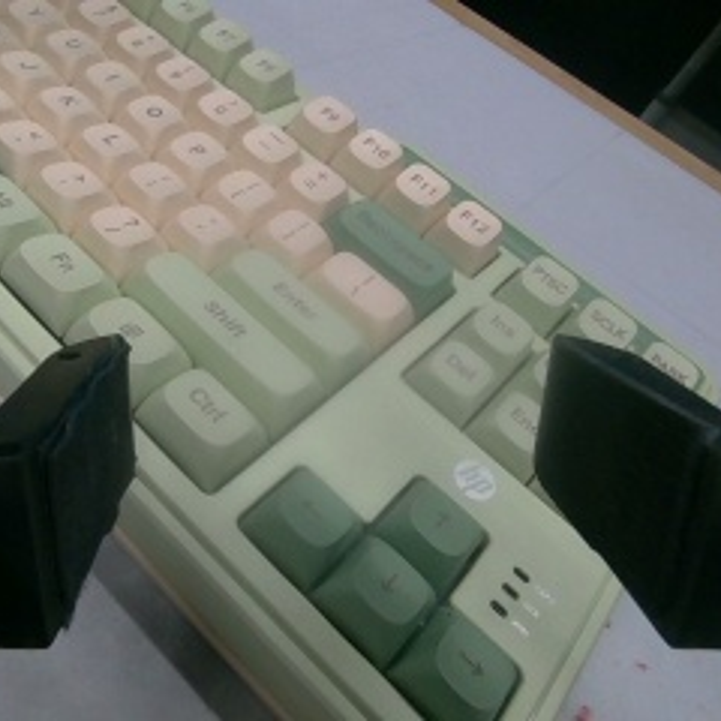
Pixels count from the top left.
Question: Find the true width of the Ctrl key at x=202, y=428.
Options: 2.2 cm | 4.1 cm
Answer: 2.2 cm

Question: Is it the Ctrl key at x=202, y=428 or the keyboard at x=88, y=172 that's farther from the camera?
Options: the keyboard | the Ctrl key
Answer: the keyboard

